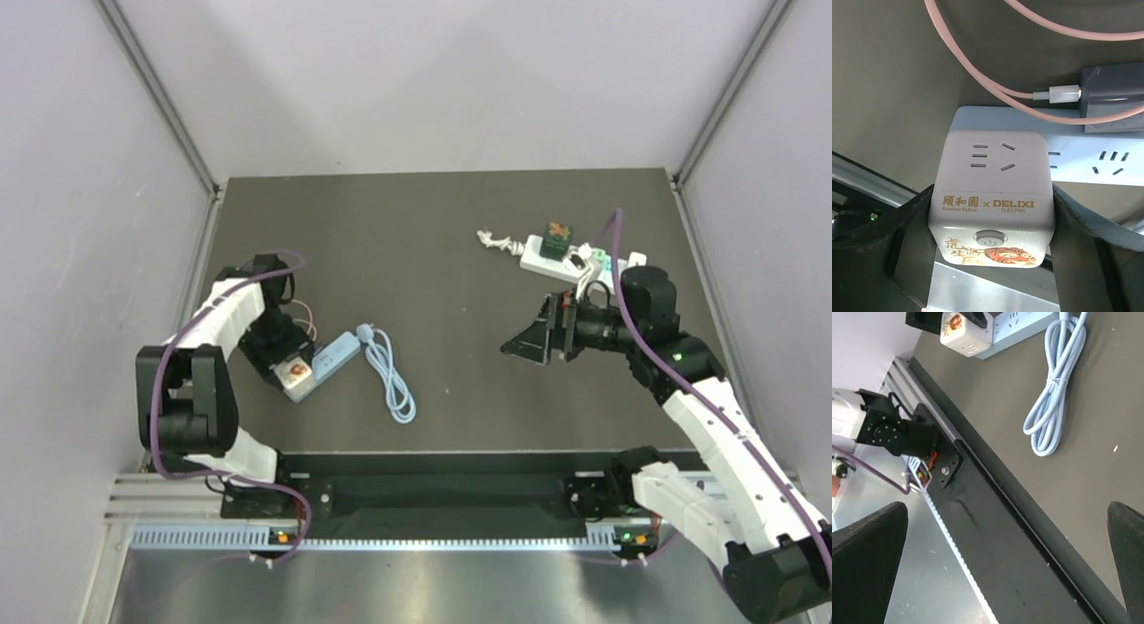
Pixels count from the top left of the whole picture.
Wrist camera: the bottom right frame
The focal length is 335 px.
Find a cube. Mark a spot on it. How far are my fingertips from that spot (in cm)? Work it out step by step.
Where the fingertips would meet: pixel (1006, 508), depth ≈ 14.9 cm
Cube: pixel (963, 331), depth ≈ 46.4 cm
Ahead = object depth - fingertip depth = 46.4 - 14.9 = 31.5 cm
Right of the fingertips ≈ -6.8 cm
Down from the fingertips ≈ -20.4 cm
Straight-line distance = √(ahead² + right² + down²) = √(31.5² + (-6.8)² + (-20.4)²) = 38.1 cm
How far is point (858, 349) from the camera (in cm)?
74.7
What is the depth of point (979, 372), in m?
0.557
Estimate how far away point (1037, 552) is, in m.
0.416
